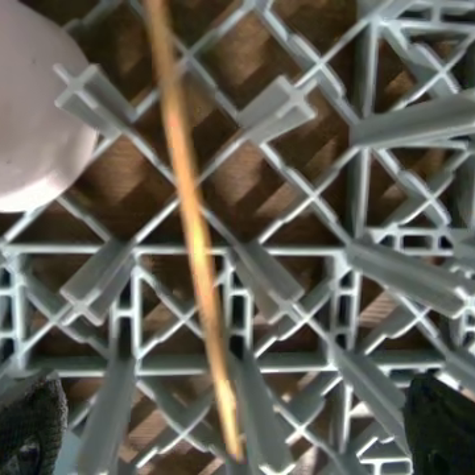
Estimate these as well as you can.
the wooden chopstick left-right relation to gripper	left
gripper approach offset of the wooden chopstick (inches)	3.7
